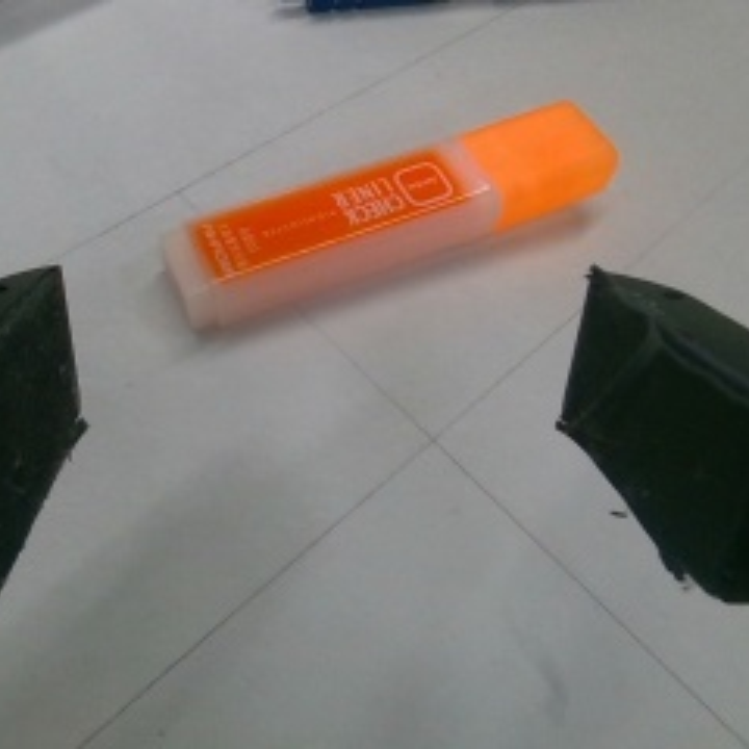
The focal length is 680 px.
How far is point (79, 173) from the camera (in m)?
0.181
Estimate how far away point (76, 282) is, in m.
0.163
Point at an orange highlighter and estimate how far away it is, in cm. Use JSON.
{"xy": [294, 244], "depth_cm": 15.2}
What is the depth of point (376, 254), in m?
0.158
